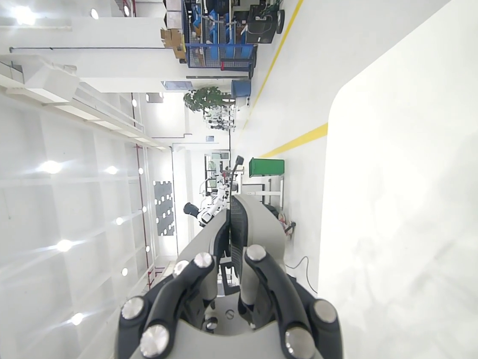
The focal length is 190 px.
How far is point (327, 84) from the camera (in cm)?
158.2
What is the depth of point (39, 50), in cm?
391.4
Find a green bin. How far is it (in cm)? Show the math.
Position in the image: (258, 167)
Edges: (249, 167), (284, 167)
Apparent size = 284 − 249 = 35 px
Physical size ≈ 48.0 cm
Distance = focal length × physical size ÷ apparent size = 190 × 48.0 ÷ 35 = 260.6 cm
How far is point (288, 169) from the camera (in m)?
2.481
